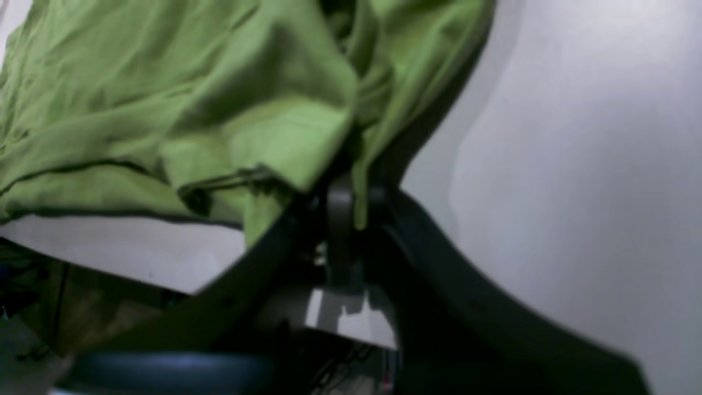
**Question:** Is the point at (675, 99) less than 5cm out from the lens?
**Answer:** No.

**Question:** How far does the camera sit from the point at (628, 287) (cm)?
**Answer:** Roughly 9.5cm.

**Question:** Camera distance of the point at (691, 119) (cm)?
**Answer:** Roughly 8.7cm from the viewpoint.

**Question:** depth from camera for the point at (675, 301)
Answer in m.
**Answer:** That's 0.090m.

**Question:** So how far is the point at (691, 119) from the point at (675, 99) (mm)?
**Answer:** About 7mm apart.

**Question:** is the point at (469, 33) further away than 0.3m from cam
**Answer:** No.

